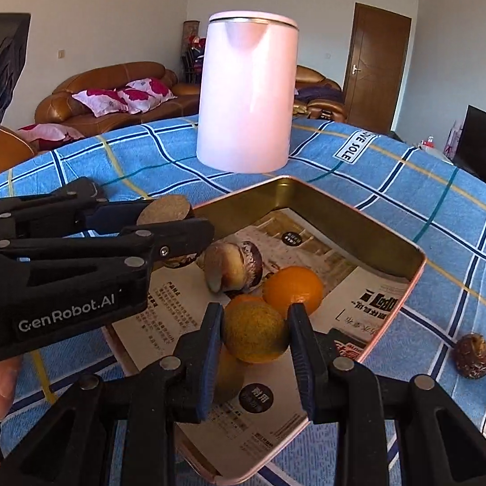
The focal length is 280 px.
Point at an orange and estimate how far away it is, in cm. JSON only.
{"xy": [293, 284], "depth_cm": 16.5}
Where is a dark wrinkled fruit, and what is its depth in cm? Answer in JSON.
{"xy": [474, 356], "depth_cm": 13.4}
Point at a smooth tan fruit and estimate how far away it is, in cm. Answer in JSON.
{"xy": [256, 334], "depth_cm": 10.2}
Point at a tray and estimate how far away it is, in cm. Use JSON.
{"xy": [367, 241], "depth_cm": 21.5}
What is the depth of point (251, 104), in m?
0.307
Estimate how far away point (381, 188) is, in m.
0.335
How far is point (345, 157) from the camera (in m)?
0.382
